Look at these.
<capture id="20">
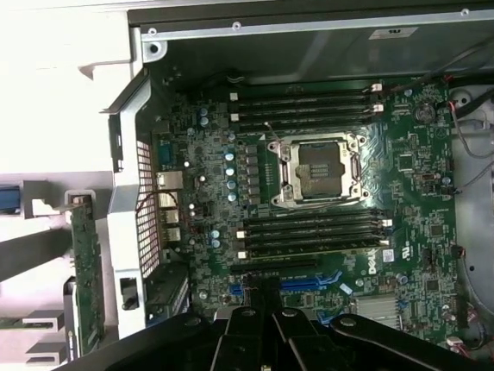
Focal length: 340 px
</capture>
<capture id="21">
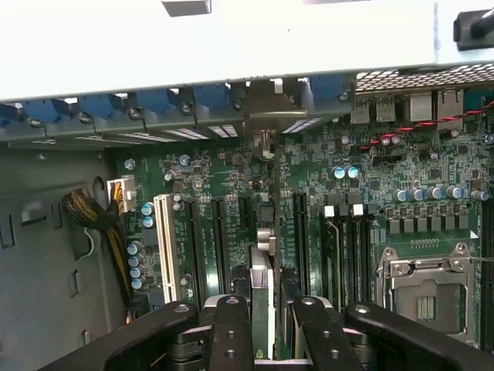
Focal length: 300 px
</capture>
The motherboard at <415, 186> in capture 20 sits 0.35 m from the camera.
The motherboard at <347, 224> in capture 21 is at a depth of 0.23 m.
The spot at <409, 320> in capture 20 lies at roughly 0.36 m from the camera.
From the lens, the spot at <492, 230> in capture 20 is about 0.37 m away.
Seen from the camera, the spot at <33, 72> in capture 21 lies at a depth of 0.08 m.
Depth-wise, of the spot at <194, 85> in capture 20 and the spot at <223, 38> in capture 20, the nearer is the spot at <223, 38> in capture 20.
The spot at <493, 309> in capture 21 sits 0.24 m from the camera.
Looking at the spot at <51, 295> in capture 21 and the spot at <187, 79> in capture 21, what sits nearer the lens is the spot at <187, 79> in capture 21.
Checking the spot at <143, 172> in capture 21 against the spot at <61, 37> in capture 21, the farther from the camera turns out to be the spot at <143, 172> in capture 21.
